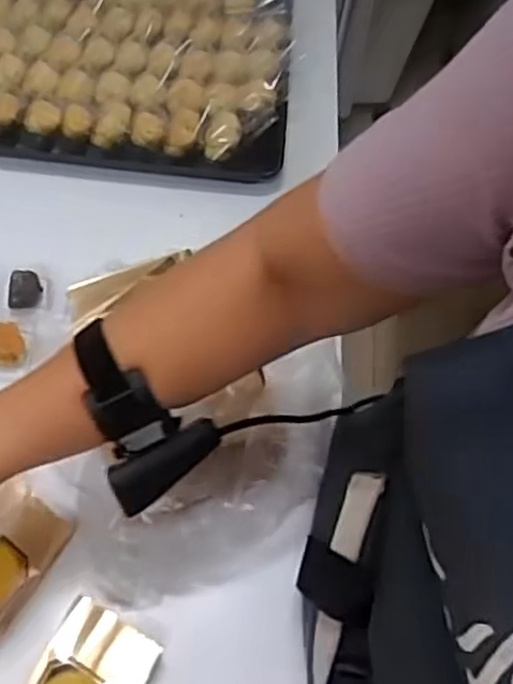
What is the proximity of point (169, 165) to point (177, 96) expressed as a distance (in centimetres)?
7.8

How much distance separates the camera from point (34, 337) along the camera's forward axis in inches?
23.77

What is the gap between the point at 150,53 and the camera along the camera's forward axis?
75.9 centimetres

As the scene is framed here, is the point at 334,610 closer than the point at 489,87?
No

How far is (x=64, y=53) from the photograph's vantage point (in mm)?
749

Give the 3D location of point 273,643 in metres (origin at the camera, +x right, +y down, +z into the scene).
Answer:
(0.007, 0.205, 0.553)

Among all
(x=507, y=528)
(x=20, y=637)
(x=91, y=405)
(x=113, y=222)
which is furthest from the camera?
(x=113, y=222)

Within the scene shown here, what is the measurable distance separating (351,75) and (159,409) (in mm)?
1572

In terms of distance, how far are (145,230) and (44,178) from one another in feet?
0.407

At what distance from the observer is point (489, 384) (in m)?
0.281

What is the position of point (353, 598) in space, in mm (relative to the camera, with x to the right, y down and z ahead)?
(50, 137, 438)

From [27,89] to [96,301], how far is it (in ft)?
0.927

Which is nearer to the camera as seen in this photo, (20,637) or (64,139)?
(20,637)

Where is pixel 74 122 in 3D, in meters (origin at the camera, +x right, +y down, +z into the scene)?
(-0.188, -0.227, 0.700)

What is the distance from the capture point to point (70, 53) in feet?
2.473

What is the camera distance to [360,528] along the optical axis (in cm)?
46.9

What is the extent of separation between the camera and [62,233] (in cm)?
69.5

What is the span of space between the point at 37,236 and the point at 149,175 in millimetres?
133

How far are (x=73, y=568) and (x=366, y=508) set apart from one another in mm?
215

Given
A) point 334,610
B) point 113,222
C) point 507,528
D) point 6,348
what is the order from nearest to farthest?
point 507,528, point 334,610, point 6,348, point 113,222

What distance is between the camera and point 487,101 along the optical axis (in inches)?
11.71

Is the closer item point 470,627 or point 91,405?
point 470,627

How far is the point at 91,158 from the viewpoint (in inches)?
28.26
